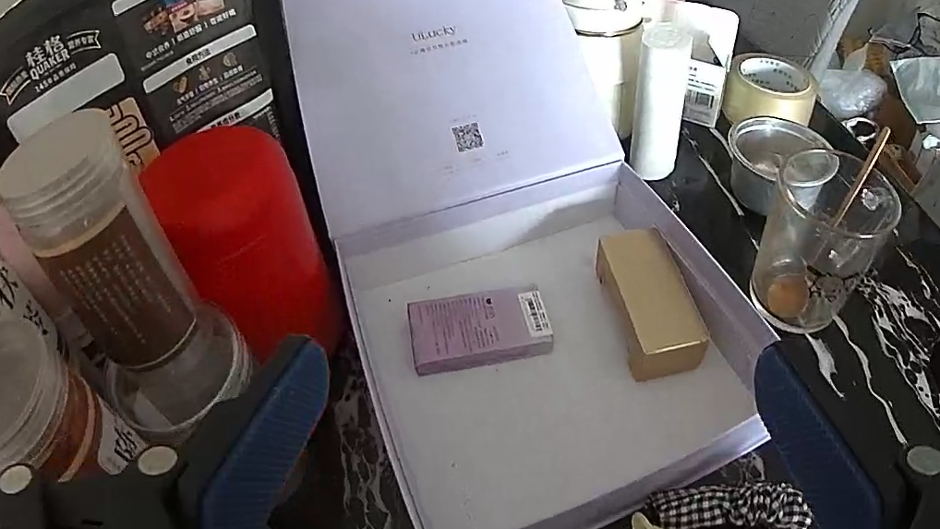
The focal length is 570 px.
Which border of the frame, right or left, lies furthest from the red canister? Answer: right
Measuring x from the photo's centre, increasing to the right, is the red canister's horizontal error negative or positive? Answer: negative
